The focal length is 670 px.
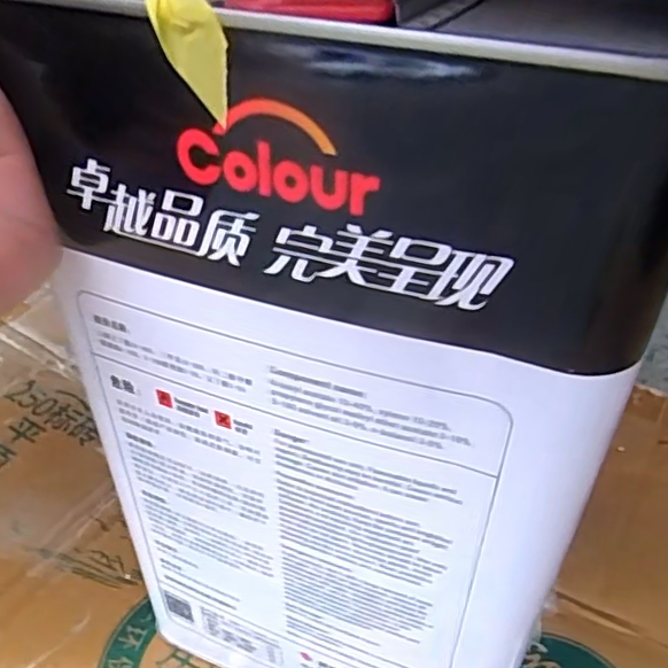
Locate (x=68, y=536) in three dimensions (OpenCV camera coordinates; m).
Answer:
(-0.143, 0.111, 0.345)

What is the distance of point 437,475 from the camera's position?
167mm

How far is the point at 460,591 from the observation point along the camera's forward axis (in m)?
0.184

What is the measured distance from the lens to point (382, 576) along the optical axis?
0.195 meters

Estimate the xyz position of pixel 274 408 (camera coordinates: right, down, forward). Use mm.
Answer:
(-16, 22, 178)

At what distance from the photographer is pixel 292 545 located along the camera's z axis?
20.6 centimetres

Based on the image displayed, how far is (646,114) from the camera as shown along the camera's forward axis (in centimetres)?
11.9

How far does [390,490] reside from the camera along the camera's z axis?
176 mm

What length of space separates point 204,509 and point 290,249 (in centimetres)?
10.7

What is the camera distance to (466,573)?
0.179 m

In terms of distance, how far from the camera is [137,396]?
0.671ft

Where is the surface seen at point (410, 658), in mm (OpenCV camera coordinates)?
(26, 111, 211)

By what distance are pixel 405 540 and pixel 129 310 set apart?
3.90 inches

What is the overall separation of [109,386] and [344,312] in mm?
92

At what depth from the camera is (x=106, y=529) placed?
353 millimetres
